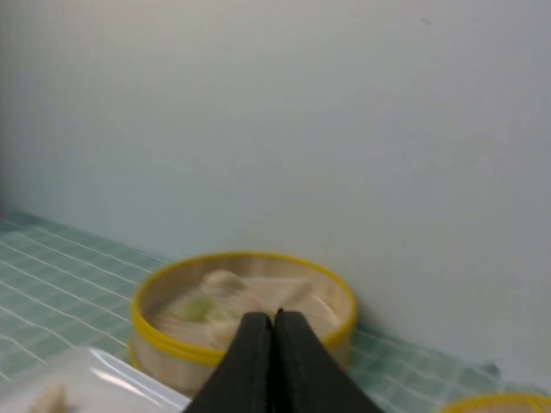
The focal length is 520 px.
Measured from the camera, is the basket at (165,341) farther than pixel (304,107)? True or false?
False
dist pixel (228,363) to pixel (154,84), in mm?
771 mm
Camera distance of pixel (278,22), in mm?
667 mm
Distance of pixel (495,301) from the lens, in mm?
595 mm
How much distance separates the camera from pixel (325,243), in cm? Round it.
70 cm
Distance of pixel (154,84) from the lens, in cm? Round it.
81 cm
